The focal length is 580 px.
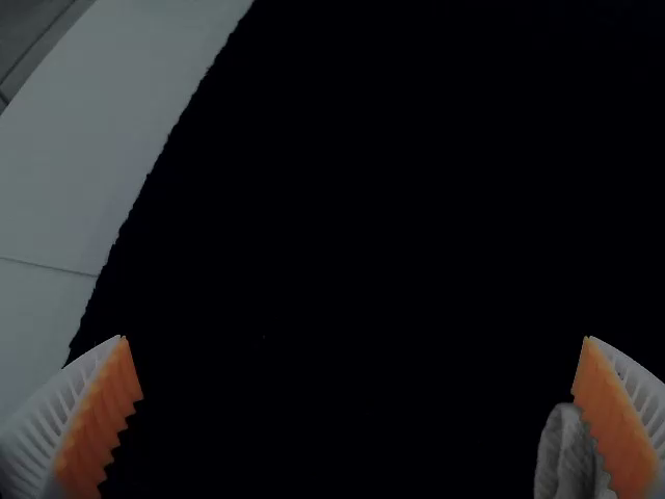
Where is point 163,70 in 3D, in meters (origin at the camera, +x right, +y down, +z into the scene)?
(-0.160, -0.152, 0.412)

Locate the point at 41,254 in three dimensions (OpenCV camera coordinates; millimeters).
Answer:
(-208, -4, 315)

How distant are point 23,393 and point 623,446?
0.298 m

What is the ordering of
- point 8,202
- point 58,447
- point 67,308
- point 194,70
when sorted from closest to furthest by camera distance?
1. point 58,447
2. point 67,308
3. point 8,202
4. point 194,70

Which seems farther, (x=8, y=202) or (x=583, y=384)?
(x=8, y=202)

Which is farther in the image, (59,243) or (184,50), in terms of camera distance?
(184,50)

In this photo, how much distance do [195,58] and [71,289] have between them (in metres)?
0.220

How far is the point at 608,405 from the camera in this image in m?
0.096

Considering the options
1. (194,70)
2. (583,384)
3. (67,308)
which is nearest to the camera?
(583,384)

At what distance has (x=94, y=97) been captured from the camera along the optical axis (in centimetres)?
39.8

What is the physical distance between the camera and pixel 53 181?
349 millimetres

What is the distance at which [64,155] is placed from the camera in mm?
362

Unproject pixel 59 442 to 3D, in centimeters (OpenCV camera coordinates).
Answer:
(-5.2, 3.1, 8.1)

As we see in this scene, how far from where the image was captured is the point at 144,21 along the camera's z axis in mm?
464

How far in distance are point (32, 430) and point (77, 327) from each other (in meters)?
0.231

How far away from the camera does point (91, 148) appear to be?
0.365 m

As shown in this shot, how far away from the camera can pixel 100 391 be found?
0.323 ft

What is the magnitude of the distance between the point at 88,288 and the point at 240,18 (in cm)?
28.4

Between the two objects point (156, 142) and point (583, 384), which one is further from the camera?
point (156, 142)

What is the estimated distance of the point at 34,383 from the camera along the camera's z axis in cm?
26.5

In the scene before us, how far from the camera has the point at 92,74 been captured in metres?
0.417

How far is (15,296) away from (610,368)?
33.1 cm

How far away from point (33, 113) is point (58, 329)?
0.731 ft
